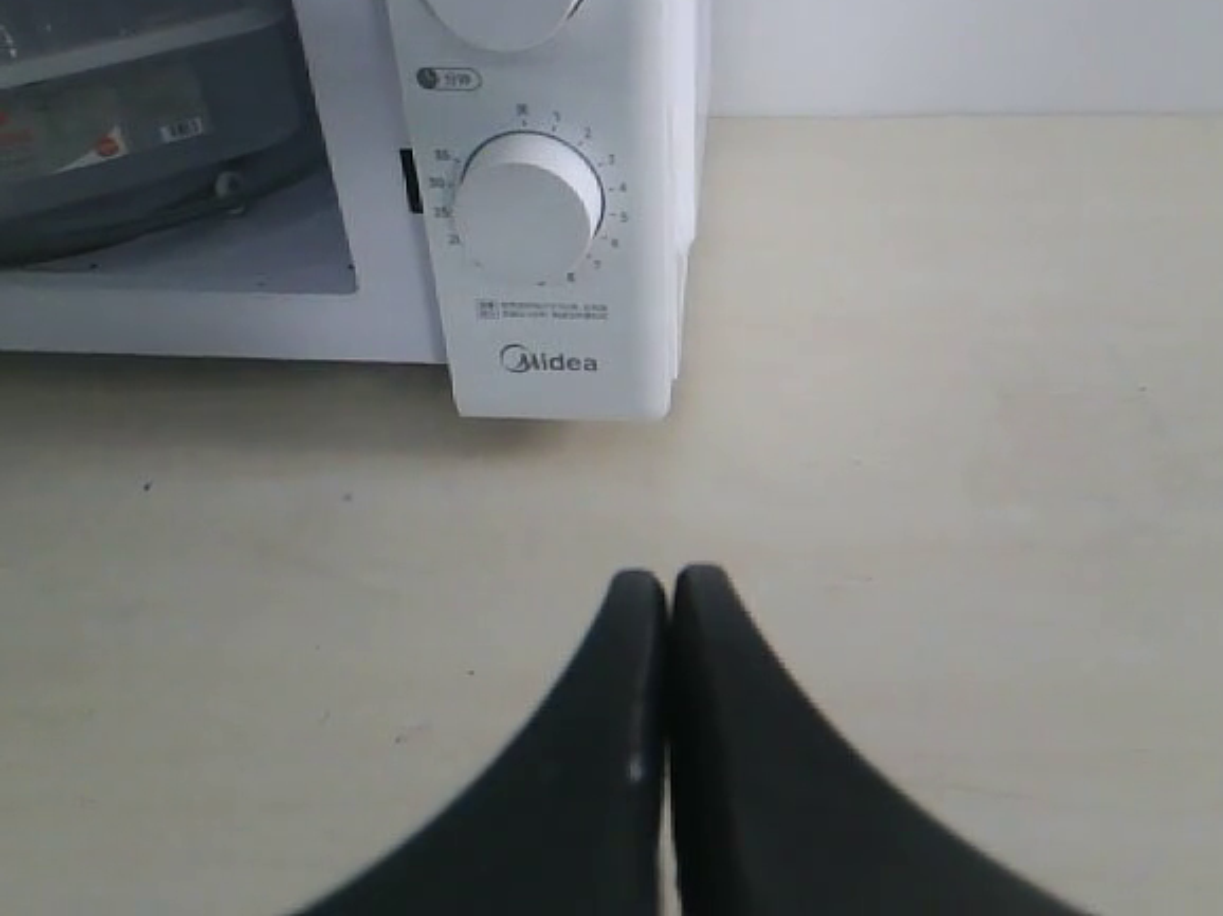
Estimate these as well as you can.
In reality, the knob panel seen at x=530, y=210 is 2 inches wide.
